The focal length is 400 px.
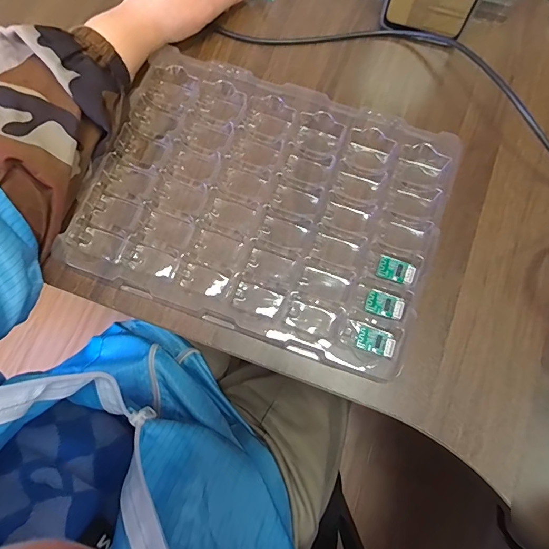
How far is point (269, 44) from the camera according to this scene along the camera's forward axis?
1.247 feet

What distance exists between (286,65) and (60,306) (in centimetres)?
99.0

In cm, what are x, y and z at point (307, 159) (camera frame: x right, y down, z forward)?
(2.9, -9.9, 34.8)

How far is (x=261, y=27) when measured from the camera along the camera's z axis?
384mm

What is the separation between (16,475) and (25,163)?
0.203m

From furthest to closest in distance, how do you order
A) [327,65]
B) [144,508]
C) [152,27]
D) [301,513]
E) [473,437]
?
1. [301,513]
2. [327,65]
3. [152,27]
4. [473,437]
5. [144,508]

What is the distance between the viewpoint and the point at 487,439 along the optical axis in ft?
0.989

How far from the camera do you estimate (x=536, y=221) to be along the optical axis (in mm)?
338

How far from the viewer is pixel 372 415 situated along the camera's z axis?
0.997 metres

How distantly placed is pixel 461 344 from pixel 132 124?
33.0cm

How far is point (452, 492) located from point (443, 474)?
0.165 ft

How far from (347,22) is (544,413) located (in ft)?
1.236

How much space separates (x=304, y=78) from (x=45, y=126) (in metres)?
0.222

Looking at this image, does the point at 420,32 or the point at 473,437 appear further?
the point at 420,32

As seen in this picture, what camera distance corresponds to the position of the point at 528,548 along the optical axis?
11.29 inches

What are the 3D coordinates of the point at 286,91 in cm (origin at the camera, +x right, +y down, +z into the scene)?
(1.1, -16.4, 36.2)

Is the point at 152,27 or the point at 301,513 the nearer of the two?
the point at 152,27

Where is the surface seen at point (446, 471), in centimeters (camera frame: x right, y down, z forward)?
(44.2, 50.7, 103.4)

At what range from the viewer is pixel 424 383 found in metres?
0.309

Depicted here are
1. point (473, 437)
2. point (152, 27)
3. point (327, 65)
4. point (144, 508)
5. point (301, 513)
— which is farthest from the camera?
point (301, 513)

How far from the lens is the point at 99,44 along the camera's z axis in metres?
0.320

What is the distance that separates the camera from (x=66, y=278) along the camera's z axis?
0.326m

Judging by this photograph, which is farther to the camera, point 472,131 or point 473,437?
point 472,131
